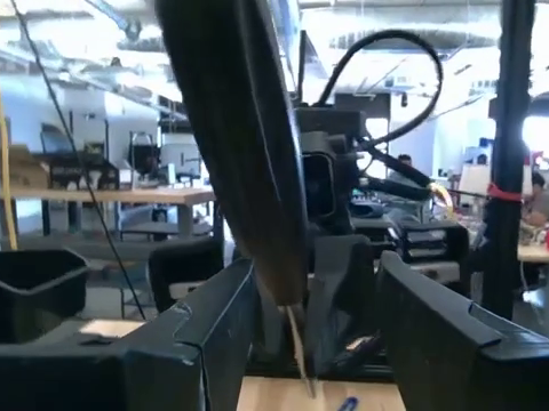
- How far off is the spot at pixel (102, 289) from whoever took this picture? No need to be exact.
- 243 centimeters.
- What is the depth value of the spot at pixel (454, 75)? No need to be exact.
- 405 centimeters.
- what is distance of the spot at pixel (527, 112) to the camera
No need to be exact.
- 52 centimeters.
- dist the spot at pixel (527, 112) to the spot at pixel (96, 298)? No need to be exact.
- 258 centimeters.
